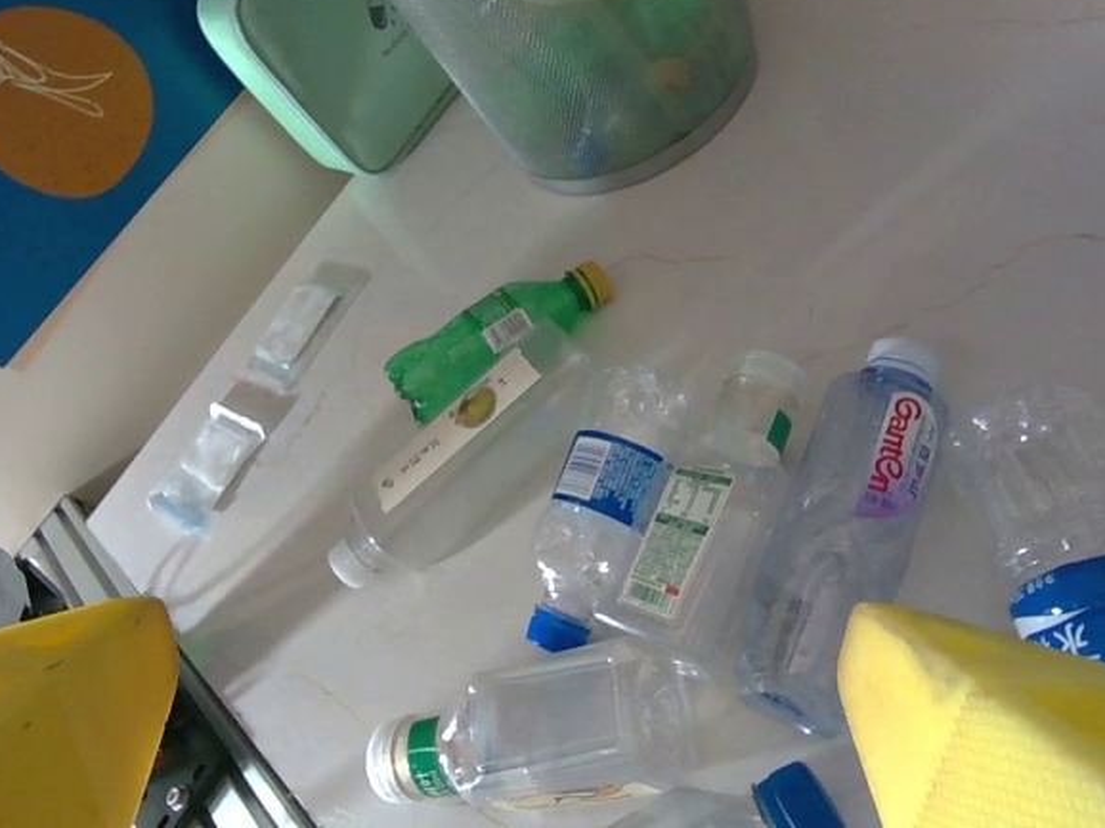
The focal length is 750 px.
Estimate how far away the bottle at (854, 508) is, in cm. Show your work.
Actual size ~ 18.0 cm
Endpoints: (776, 709), (919, 344)
Size in pixels = sqrt((919 - 776)**2 + (709 - 344)**2) = 392 px
Depth = focal length * actual size / size in pixels = 750 * 18.0 / 392 = 34.4 cm
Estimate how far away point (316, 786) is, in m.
0.434
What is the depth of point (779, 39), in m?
0.587
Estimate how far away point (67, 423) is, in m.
0.747
